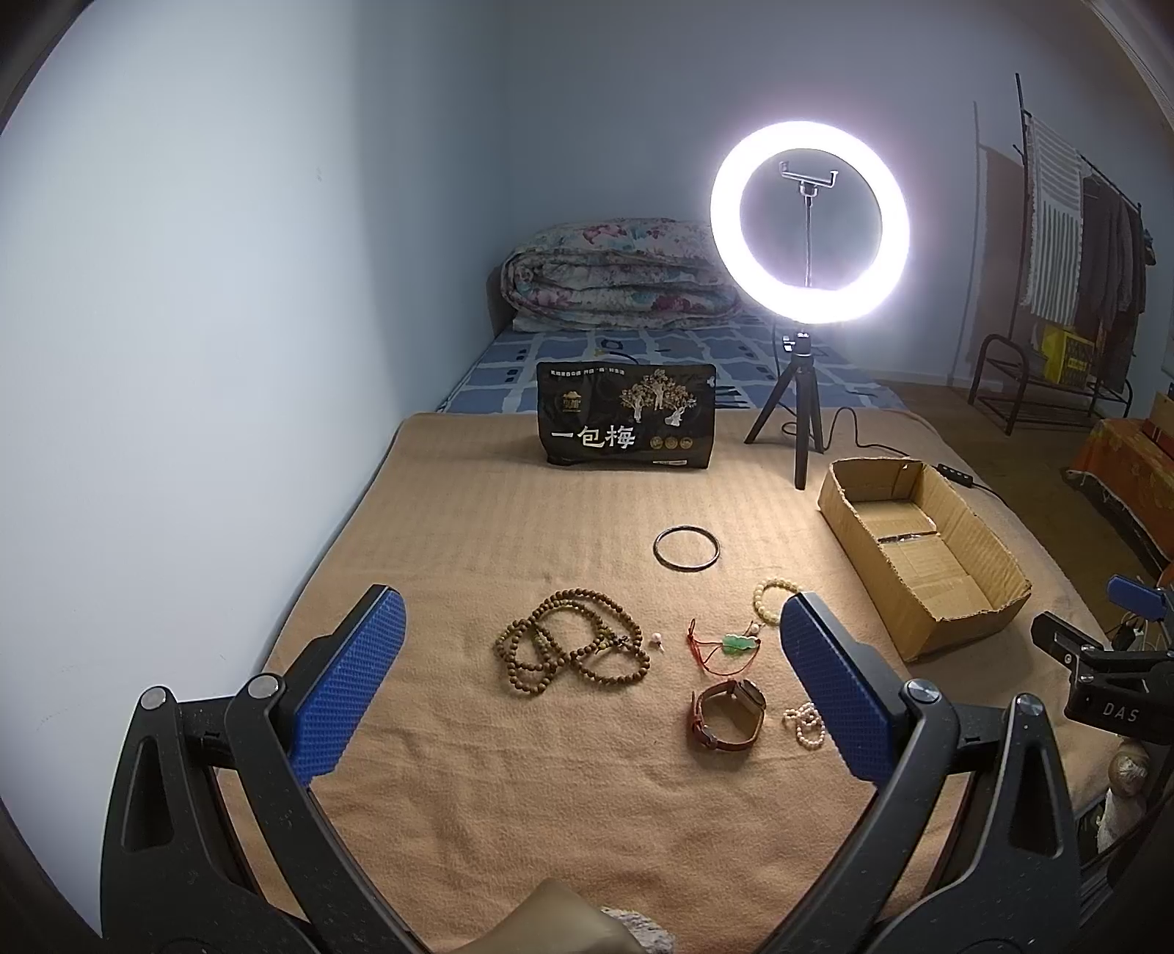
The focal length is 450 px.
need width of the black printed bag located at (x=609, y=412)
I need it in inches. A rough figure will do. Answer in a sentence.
To fit around the black printed bag located at (x=609, y=412), the fingers should spread 5 inches.

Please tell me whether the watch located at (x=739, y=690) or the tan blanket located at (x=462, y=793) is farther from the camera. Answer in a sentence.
Given the watch located at (x=739, y=690) and the tan blanket located at (x=462, y=793), the farther one from the lens is the watch.

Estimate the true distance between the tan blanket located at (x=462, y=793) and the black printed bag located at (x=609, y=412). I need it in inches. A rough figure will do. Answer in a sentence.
Measured in 3D, the distance from the tan blanket located at (x=462, y=793) to the black printed bag located at (x=609, y=412) is 19 inches.

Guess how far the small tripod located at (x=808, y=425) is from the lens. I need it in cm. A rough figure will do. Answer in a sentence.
The small tripod located at (x=808, y=425) is at a depth of 56 centimetres.

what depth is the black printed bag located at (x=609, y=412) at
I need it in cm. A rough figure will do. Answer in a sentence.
Looking through the camera, the black printed bag located at (x=609, y=412) is about 60 centimetres away.

